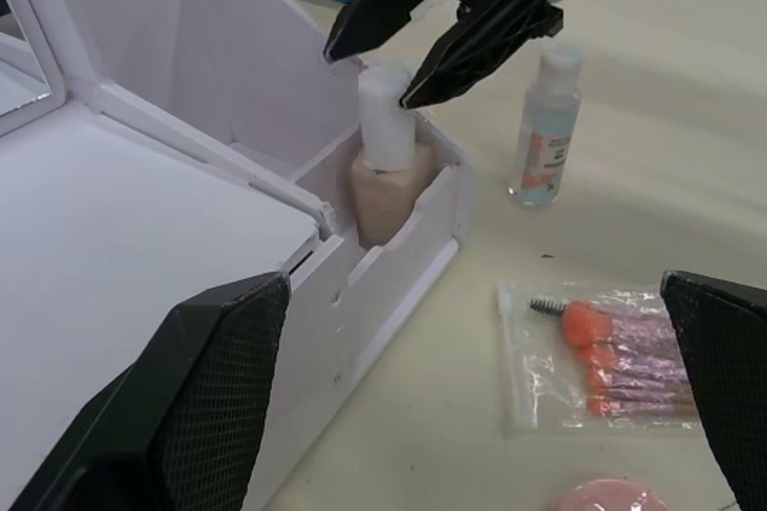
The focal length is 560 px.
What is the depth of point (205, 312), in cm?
7.5
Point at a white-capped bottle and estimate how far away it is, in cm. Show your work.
Position in the image: (555, 97)
Edge pixels: (523, 119), (573, 131)
Size in the image = √((573 − 523)² + (131 − 119)²) = 51 px
Actual size ≈ 3.0 cm
Depth = focal length × actual size ÷ size in the image = 560 × 3.0 ÷ 51 = 32.9 cm
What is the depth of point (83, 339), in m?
0.149
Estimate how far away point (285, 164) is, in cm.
35.8
